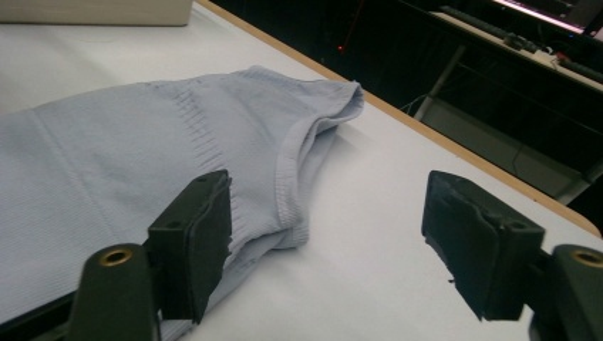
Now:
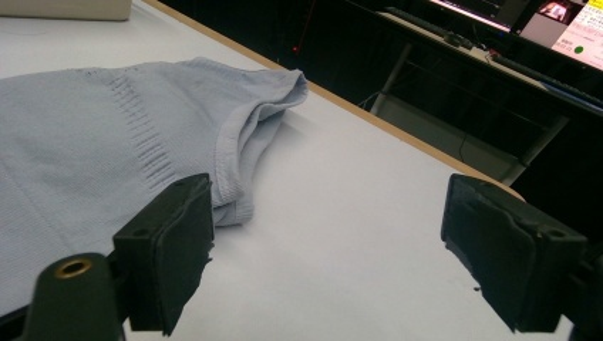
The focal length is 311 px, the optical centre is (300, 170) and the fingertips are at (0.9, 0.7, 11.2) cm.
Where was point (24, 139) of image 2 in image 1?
[100, 156]
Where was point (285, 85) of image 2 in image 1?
[341, 98]
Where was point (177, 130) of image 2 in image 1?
[239, 149]
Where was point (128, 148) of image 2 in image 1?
[193, 167]
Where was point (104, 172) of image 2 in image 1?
[169, 192]
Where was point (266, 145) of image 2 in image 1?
[321, 161]
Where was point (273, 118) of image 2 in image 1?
[328, 132]
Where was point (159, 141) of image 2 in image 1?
[222, 161]
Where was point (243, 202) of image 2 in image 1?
[302, 227]
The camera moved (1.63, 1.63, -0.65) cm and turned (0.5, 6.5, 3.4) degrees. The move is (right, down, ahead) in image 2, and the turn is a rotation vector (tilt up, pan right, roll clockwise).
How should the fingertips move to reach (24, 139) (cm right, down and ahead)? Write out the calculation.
Same point in image 1: (100, 156)
Lens distortion: small
Without the rotation = (100, 156) rotated by (-0.5, -6.5, -3.4) degrees = (46, 172)
Disparity in y = 172 - 139 = 33 px
Pixels from centre = 172 - 170 = 2 px
Depth = (focal length · move down - pixels from centre · move ahead) / disparity = (311 · 1.63 - 2 · (-0.65)) / 33 = (506.93 - (-1.3)) / 33 = 508.23 / 33 = 15.4 cm
Right of the camera = (x - centre x) · depth / focal length = (24 - 300) · 15.4 / 311 = -13.7 cm
Down from the camera = (y - centre y) · depth / focal length = (139 - 170) · 15.4 / 311 = -1.5 cm
Offset = (right, down, depth) - fingertips = (-13.7, -1.5, 15.4) - (0.9, 0.7, 11.2) = (-14.6, -2.2, 4.2) cm
Between the fingers? no
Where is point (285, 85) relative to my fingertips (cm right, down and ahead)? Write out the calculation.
Same point in image 1: (341, 98)
Lens distortion: small
Without the rotation = (341, 98) rotated by (-0.5, -6.5, -3.4) degrees = (301, 100)
Disparity in x = 301 - 285 = 16 px
Pixels from centre = 301 - 300 = 1 px
Depth = (focal length · move right - pixels from centre · move ahead) / disparity = (311 · 1.63 - 1 · (-0.65)) / 16 = (506.93 - (-0.65)) / 16 = 507.58 / 16 = 31.7 cm
Right of the camera = (x - centre x) · depth / focal length = (285 - 300) · 31.7 / 311 = -1.5 cm
Down from the camera = (y - centre y) · depth / focal length = (85 - 170) · 31.7 / 311 = -8.7 cm
Offset = (right, down, depth) - fingertips = (-1.5, -8.7, 31.7) - (0.9, 0.7, 11.2) = (-2.4, -9.4, 20.5) cm
Between the fingers? no
